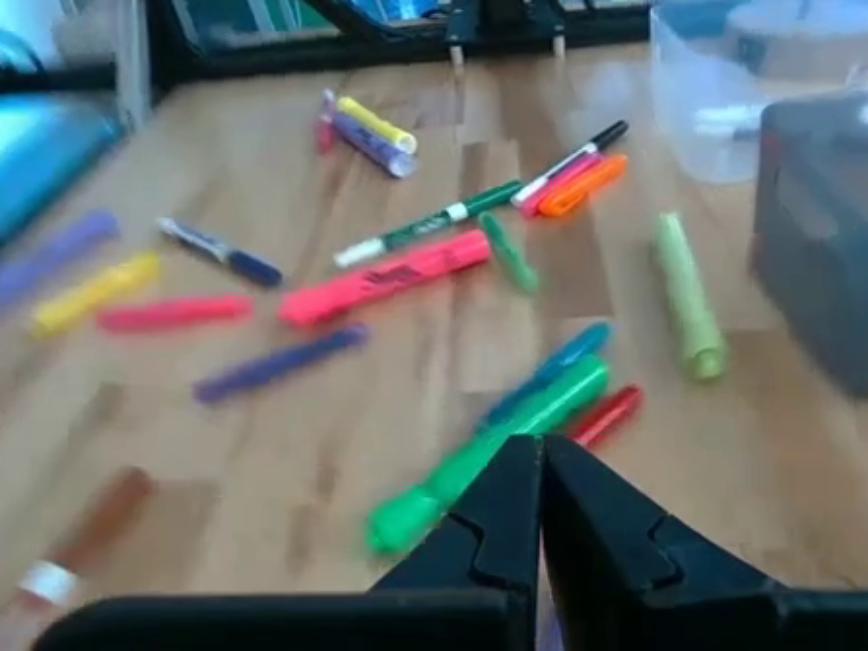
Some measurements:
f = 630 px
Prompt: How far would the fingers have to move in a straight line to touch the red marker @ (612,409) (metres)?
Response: 0.163 m

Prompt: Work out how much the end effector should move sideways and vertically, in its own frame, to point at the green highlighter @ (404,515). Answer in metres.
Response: left by 0.040 m; down by 0.081 m

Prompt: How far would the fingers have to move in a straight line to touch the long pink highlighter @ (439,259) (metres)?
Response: 0.260 m

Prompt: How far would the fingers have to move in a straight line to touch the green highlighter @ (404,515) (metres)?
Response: 0.133 m

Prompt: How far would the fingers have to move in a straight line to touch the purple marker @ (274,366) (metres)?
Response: 0.233 m

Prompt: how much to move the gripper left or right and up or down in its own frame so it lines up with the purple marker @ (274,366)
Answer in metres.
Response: left by 0.115 m; down by 0.061 m

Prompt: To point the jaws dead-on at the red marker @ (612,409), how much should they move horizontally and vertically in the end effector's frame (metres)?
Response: right by 0.043 m; down by 0.061 m

